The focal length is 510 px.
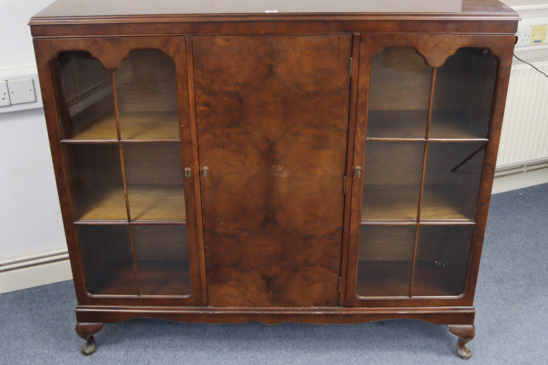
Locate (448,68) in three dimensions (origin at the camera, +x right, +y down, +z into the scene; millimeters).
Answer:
(482, -315, 1400)

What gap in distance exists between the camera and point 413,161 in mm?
1503

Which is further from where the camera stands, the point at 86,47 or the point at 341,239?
the point at 341,239

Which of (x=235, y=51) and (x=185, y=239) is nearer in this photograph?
(x=235, y=51)

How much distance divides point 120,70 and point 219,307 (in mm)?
800

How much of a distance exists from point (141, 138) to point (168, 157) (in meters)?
0.10

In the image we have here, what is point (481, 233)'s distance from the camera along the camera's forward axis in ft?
5.12

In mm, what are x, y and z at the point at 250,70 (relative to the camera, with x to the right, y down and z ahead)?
(-62, -298, 1341)

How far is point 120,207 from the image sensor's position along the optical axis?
5.09ft

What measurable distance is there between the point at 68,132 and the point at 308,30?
0.74 m

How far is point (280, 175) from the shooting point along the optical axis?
1.46 m

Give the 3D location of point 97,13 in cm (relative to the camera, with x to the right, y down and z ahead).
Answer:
(-46, -44, 131)

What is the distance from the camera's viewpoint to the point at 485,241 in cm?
226

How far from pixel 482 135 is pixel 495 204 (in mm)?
1216

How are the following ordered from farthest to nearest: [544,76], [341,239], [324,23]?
[544,76] > [341,239] > [324,23]

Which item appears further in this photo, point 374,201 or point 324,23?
point 374,201

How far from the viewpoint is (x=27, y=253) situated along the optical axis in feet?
6.40

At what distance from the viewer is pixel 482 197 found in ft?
4.97

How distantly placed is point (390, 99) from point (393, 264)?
54cm

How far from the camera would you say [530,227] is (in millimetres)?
2350

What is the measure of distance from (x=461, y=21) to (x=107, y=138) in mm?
1007

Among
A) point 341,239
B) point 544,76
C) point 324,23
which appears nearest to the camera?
point 324,23

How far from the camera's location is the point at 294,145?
56.1 inches
